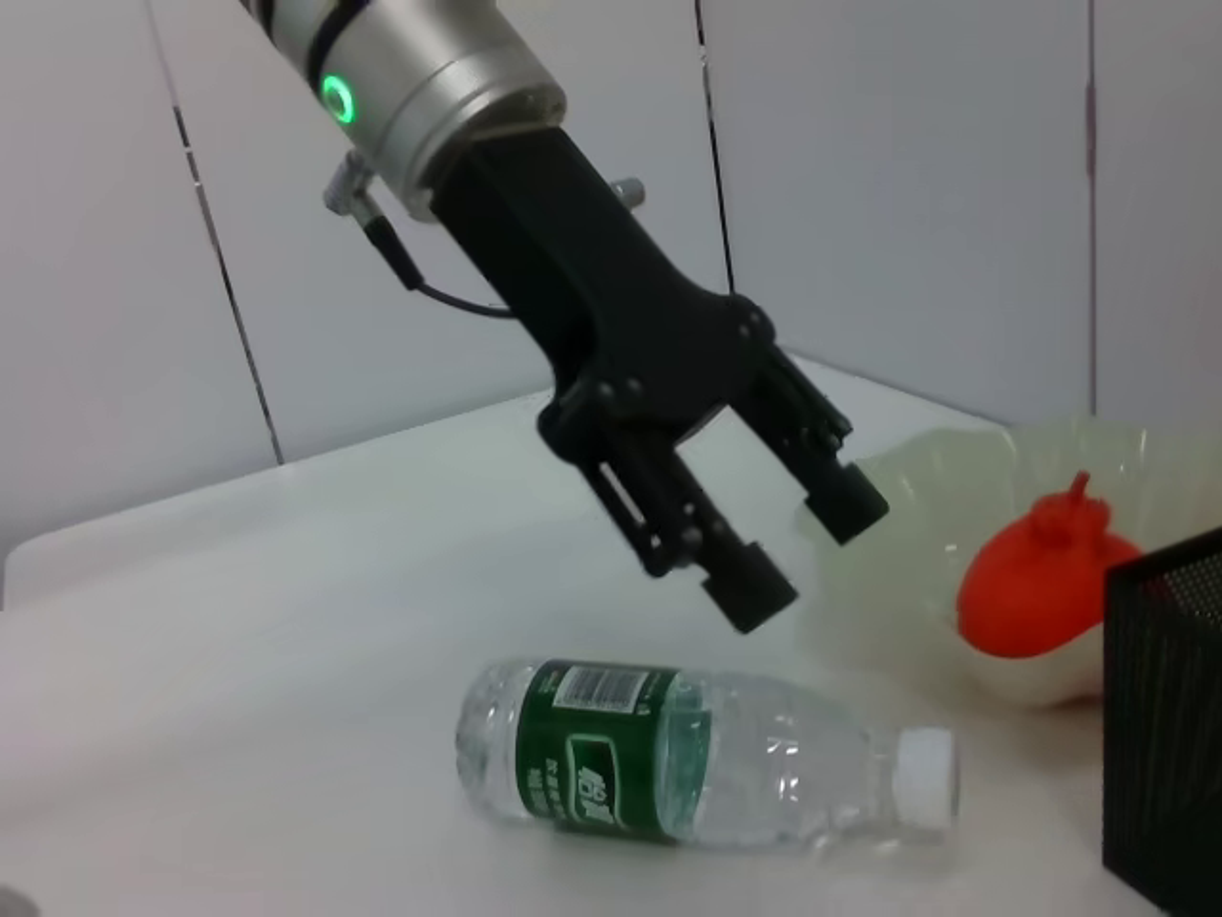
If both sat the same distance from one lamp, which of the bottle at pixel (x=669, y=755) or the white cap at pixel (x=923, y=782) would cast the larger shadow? the bottle
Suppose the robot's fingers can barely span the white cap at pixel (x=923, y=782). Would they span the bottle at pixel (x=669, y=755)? no
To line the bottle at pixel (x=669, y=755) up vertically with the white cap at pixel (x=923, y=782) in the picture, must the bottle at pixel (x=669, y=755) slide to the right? yes
